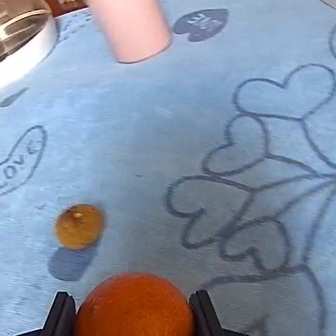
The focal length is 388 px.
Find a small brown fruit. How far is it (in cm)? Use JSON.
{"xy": [79, 227], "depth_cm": 21.1}
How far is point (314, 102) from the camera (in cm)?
22.9
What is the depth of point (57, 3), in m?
1.37
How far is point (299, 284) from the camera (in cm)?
15.9
